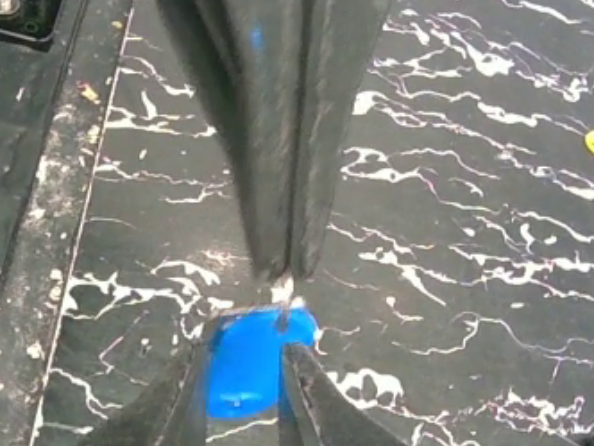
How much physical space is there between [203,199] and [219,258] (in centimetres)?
4.2

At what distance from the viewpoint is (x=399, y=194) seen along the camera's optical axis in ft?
1.622

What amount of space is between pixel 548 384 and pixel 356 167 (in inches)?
7.48

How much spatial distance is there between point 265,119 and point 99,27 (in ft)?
1.301

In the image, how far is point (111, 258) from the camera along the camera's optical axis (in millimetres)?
397

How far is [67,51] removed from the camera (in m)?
0.465

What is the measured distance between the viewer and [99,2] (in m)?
0.494

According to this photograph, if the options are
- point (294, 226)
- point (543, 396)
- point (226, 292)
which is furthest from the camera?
point (543, 396)

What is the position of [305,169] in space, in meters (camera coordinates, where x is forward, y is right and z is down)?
(0.132, 0.001, -0.010)

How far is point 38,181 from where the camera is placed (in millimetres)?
411

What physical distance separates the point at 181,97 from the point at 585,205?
1.039 ft

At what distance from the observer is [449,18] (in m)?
0.611

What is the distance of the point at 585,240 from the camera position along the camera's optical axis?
53.4cm

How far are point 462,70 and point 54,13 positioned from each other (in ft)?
1.040

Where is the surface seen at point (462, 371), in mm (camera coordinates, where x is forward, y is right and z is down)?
(440, 103, 93)

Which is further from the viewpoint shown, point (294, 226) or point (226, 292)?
point (226, 292)

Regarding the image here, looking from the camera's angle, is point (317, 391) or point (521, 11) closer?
point (317, 391)

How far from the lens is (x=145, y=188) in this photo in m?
0.428

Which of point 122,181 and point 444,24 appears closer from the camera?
point 122,181

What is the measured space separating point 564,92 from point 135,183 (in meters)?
0.383

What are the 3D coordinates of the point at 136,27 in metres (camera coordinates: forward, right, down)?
(0.491, -0.112, -0.135)

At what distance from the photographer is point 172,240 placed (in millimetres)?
416

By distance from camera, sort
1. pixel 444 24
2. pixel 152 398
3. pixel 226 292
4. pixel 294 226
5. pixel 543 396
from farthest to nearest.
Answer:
pixel 444 24 → pixel 543 396 → pixel 226 292 → pixel 294 226 → pixel 152 398
